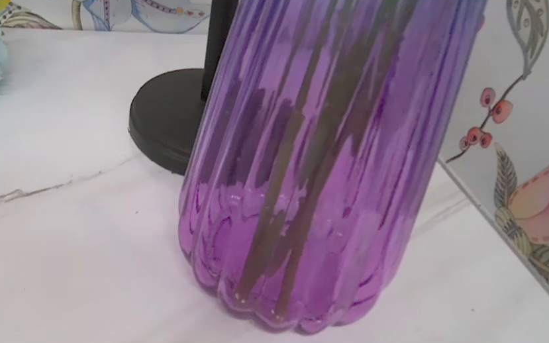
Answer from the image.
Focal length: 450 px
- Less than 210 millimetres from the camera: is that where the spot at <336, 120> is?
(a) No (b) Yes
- b
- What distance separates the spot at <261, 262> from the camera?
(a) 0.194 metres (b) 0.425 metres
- a
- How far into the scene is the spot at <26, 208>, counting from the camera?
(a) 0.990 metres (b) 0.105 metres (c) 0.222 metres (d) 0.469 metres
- c
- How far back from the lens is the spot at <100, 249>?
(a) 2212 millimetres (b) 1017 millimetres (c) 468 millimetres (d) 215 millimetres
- d
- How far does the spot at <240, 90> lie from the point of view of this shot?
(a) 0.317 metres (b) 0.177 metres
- b
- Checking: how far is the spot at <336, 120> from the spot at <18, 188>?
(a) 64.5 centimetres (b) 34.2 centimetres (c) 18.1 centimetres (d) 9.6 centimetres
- c
